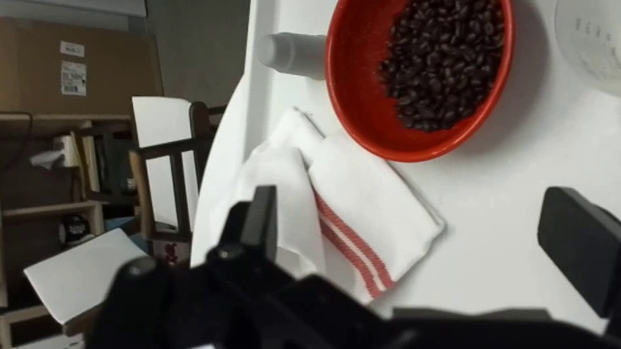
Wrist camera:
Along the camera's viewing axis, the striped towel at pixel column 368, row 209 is 17 inches out.
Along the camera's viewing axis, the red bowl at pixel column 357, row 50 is 16 inches out.
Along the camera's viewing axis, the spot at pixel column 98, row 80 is 88 inches out.
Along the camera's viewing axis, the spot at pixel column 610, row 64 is 12 inches out.
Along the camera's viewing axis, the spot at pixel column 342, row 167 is 18 inches out.
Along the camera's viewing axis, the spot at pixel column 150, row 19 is 100 inches out.
